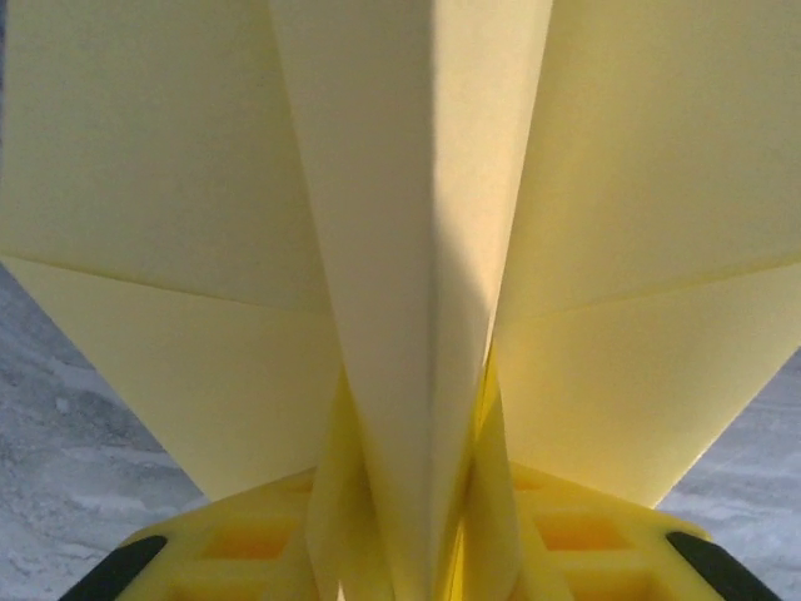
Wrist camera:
Q1. Follow the gripper's pointing line: does it get within 0.9 inches of the pointed yellow paper plane? Answer yes or no.
A1. No.

Q2. The pointed yellow paper plane is how far from the camera? (in inches) Tell me briefly.
A2. The estimated depth of the pointed yellow paper plane from the camera is 3.1 inches.

